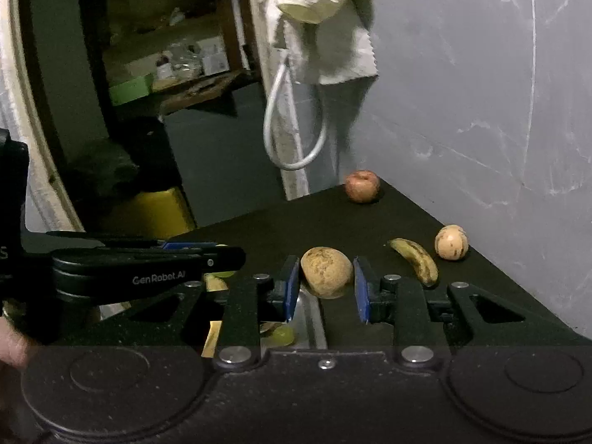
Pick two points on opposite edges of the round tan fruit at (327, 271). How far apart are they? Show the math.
Actual span ≈ 2.2 cm
Opposite edges: (306, 279), (351, 263)
Span in the image = √((351 - 306)² + (279 - 263)²) = 48 px
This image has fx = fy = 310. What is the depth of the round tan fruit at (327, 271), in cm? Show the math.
Depth = focal length · actual span / span in the image = 310 · 2.2 / 48 = 14.2 cm
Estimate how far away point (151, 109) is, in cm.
177.6
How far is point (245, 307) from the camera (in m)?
0.079
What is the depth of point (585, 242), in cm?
26.5
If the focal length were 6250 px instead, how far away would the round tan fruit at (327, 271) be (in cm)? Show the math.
Depth = focal length · actual span / span in the image = 6250 · 2.2 / 48 = 286.5 cm
